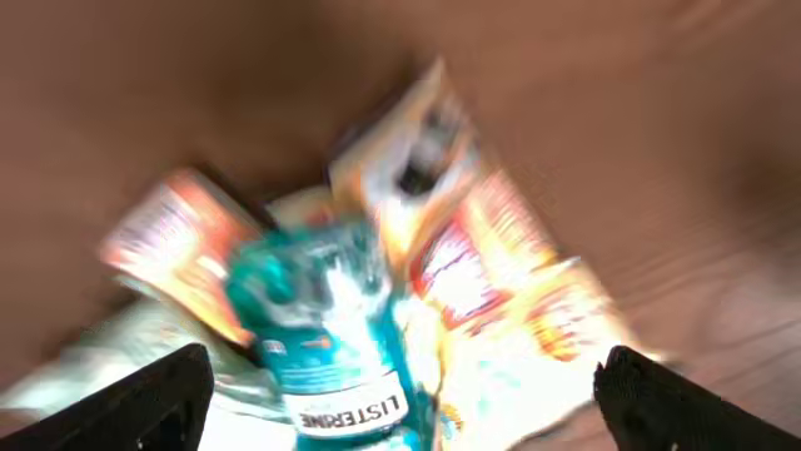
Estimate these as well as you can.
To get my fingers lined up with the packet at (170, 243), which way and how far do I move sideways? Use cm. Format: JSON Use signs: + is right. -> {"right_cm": -9.4}
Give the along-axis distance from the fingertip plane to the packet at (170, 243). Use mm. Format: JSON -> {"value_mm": 74}
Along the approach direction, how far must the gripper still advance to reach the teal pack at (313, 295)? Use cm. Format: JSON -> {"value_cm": 6.5}
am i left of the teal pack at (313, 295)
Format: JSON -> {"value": false}
